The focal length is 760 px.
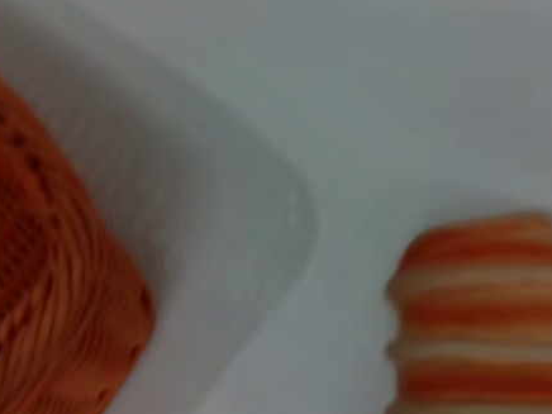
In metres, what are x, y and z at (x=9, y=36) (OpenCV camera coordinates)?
(-0.143, -0.092, 0.416)

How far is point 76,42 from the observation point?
0.398 m

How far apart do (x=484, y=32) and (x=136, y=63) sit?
6.59 inches

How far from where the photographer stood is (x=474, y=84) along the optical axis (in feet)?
1.043

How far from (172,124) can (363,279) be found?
0.395ft

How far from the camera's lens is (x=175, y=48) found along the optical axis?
0.374 metres

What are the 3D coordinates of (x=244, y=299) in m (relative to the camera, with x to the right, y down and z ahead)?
(-0.014, 0.041, 0.340)

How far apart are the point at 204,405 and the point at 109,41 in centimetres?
18.7

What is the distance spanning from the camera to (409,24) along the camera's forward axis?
33.3cm

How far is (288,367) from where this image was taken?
0.326 metres

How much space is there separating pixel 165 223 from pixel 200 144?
1.60 inches

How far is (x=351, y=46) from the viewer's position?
341mm

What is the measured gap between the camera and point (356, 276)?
1.055ft

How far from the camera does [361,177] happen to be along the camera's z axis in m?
0.328

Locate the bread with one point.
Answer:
(508, 375)
